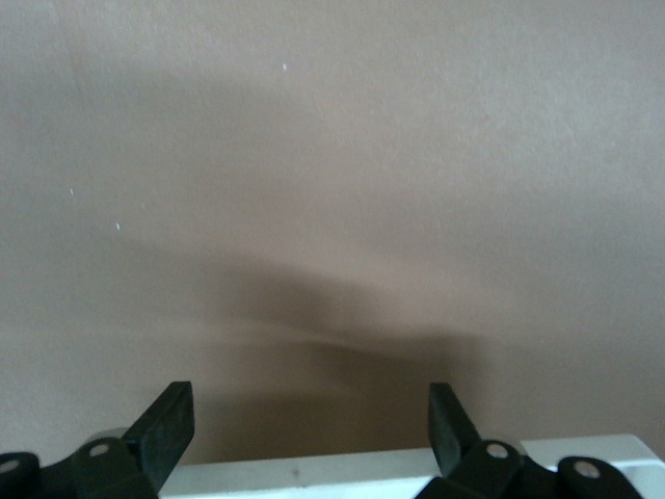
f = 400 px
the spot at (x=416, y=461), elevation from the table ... 77 mm
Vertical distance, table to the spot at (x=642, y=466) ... 77 mm
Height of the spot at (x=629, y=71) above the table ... 0 mm
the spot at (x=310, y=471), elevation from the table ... 82 mm
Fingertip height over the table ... 54 mm
